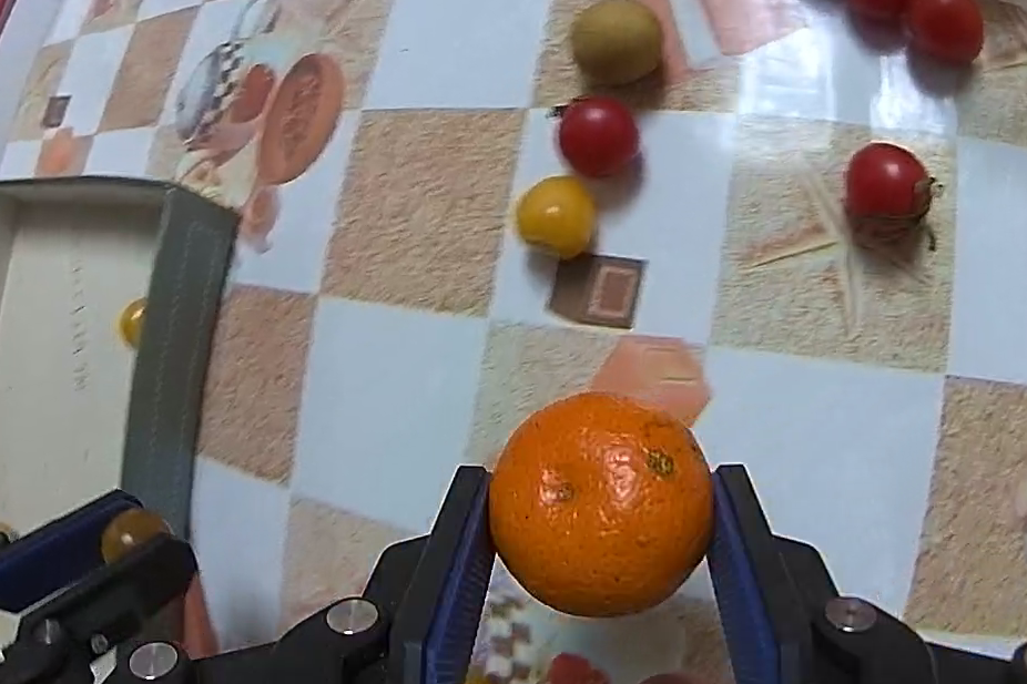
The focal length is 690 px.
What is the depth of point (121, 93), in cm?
27.8
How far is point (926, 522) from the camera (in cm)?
15.4
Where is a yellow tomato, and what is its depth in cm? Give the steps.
Pixel: (557, 214)
Edge pixels: (512, 217), (597, 217)
Apparent span = 597 - 512 = 85 px
True span: about 2.3 cm
Depth = focal length * true span / apparent span = 690 * 2.3 / 85 = 18.7 cm
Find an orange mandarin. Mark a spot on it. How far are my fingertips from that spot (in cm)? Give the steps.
Where the fingertips would meet: pixel (603, 503), depth: about 12.9 cm
Orange mandarin: pixel (602, 521), depth: about 9.3 cm
Ahead = object depth - fingertip depth = 9.3 - 12.9 = -3.6 cm
Right of the fingertips: about 0.0 cm
Down from the fingertips: about -0.8 cm
Total distance = sqrt(ahead^2 + right^2 + down^2) = sqrt((-3.6)^2 + 0.0^2 + (-0.8)^2) = 3.7 cm
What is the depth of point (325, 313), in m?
0.214
